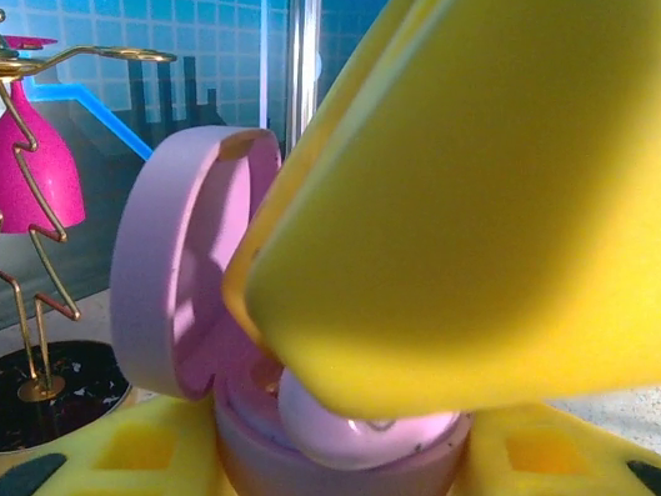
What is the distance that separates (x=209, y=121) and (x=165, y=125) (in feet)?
0.256

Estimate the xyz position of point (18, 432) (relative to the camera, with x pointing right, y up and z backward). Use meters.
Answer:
(-0.243, -0.144, -0.383)

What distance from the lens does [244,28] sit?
0.725 metres

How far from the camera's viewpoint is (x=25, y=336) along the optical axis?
424 mm

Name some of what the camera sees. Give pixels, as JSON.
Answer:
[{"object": "lilac earbud", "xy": [349, 430]}, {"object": "open charging case", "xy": [175, 267]}]

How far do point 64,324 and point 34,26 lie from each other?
0.326 meters

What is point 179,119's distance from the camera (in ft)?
2.220

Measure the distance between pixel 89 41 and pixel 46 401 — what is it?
39.2cm

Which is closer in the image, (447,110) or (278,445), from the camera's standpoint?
(447,110)

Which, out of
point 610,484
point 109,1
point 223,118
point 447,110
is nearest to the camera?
point 447,110

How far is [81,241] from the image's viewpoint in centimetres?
60.4

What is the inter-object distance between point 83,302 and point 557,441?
2.099ft

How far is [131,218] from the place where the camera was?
56mm

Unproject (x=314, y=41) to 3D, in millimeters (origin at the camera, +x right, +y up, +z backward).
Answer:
(-27, 347, -803)

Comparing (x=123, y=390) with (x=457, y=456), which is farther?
(x=123, y=390)

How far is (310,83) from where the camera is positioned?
82.6 cm

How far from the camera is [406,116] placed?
1.20 inches

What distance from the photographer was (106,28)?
561 mm
